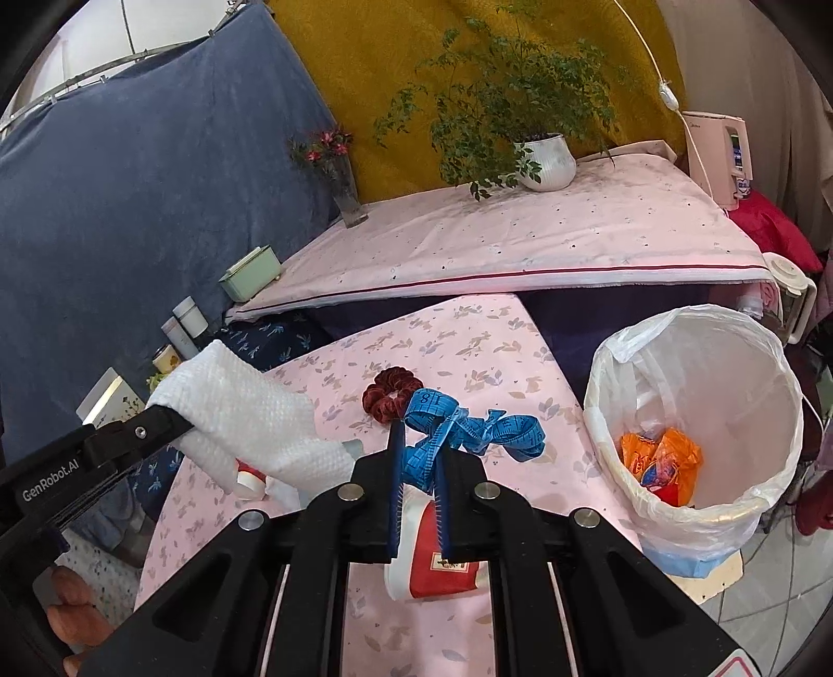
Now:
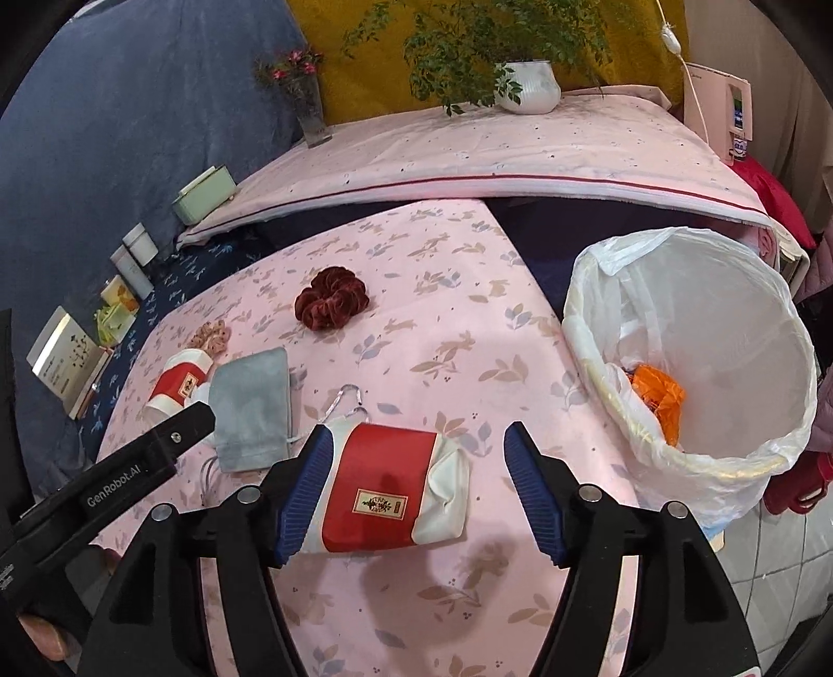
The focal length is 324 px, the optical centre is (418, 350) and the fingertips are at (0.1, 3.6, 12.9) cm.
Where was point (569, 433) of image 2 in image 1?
[587, 498]
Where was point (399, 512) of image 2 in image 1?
[464, 567]
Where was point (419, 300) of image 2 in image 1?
[469, 397]
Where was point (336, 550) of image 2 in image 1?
[417, 596]
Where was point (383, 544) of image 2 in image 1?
[453, 591]
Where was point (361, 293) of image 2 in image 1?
[420, 391]
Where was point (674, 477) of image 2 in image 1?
[666, 526]
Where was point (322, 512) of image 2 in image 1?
[407, 568]
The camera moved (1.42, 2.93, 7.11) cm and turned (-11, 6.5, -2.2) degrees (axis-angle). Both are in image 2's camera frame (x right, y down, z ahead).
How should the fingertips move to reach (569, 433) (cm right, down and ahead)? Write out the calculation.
Same point in image 1: (587, 498)
Lens distortion: too large to triangulate
Estimated depth ≈ 17.5 cm
Right of the camera ≈ 9.1 cm
Down from the camera ≈ 5.0 cm
From the fingertips = (right, down, depth) - fingertips = (9.1, 5.0, 17.5) - (0.1, 3.6, 12.9) = (9.0, 1.4, 4.6) cm
Is that point where the fingertips would close? no
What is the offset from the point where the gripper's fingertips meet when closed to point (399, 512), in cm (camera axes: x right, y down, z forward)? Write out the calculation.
Same point in image 1: (464, 567)
Lens distortion: too large to triangulate
Estimated depth ≈ 15.0 cm
Right of the camera ≈ -1.0 cm
Down from the camera ≈ 8.2 cm
From the fingertips = (right, down, depth) - fingertips = (-1.0, 8.2, 15.0) - (0.1, 3.6, 12.9) = (-1.1, 4.6, 2.1) cm
Is that point where the fingertips would close? no
